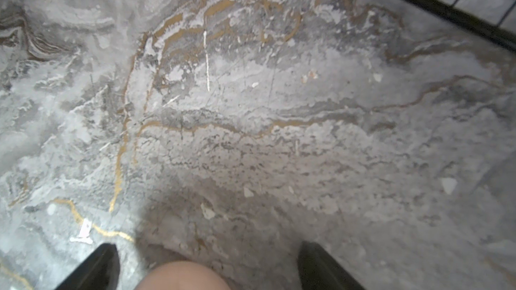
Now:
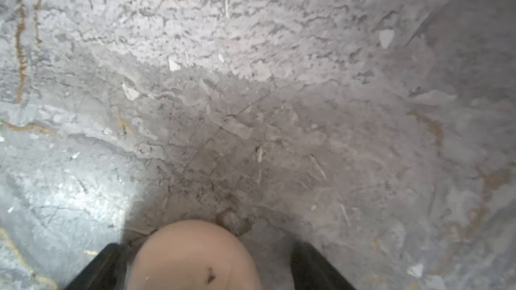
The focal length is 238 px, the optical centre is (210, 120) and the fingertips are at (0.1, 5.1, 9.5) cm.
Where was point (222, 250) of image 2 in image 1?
out of view
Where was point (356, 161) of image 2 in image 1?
out of view
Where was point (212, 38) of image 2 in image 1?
[283, 171]
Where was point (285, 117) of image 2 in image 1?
[353, 251]
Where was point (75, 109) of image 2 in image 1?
[157, 221]
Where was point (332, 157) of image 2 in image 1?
out of view
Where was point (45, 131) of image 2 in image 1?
[129, 238]
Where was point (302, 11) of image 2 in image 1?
[365, 156]
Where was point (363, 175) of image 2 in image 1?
out of view
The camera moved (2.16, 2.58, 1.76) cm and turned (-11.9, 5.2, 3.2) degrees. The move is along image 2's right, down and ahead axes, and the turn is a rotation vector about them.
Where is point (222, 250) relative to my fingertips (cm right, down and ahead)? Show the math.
Same point in image 1: out of view, so can't triangulate
Depth by eye ≈ 7.9 cm
Right of the camera ≈ 0.4 cm
Down from the camera ≈ 4.1 cm
From the fingertips = (right, down, depth) − fingertips = (0.4, 4.1, 7.9) − (0.1, 5.1, 9.5) = (0.3, -1.0, -1.6) cm
Would the fingertips close on that exact spot? maybe
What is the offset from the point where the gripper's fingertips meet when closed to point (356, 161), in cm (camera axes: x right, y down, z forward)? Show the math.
Same point in image 1: out of view, so can't triangulate
Depth by eye ≈ 9.1 cm
Right of the camera = (x − centre x) × depth ÷ focal length = (356 − 210) × 9.1 ÷ 238 = 5.6 cm
Down from the camera = (y − centre y) × depth ÷ focal length = (161 − 120) × 9.1 ÷ 238 = 1.6 cm
From the fingertips = (right, down, depth) − fingertips = (5.6, 1.6, 9.1) − (0.1, 5.1, 9.5) = (5.5, -3.5, -0.4) cm
Would the fingertips close on that exact spot? no
